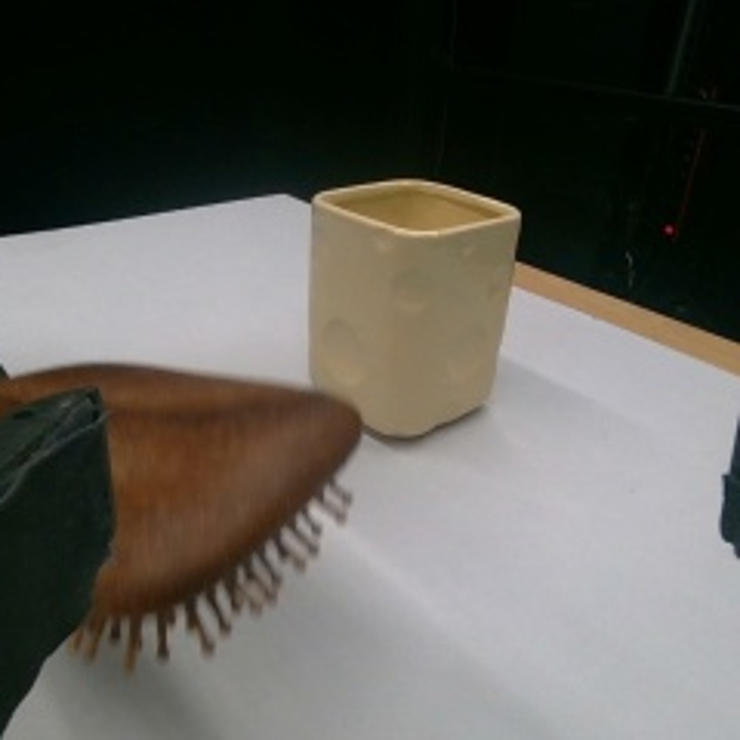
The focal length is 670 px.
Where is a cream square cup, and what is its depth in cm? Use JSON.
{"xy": [411, 238], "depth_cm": 28.0}
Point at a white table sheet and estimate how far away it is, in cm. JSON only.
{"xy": [525, 602], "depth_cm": 25.1}
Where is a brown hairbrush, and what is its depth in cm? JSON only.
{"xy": [232, 448], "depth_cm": 16.9}
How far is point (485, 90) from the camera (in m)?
1.34
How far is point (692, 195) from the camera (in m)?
1.90
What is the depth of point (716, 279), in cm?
179.3
